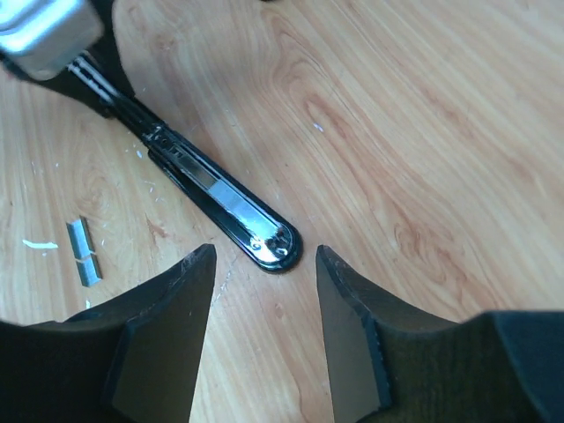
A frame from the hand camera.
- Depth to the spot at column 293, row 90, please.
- The depth is 29.1 centimetres.
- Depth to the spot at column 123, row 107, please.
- The depth is 28.0 centimetres.
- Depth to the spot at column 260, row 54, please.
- The depth is 31.2 centimetres.
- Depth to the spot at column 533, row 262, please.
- The depth is 21.2 centimetres.
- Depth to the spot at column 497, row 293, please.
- The depth is 20.9 centimetres.
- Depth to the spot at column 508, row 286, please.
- The depth is 21.0 centimetres.
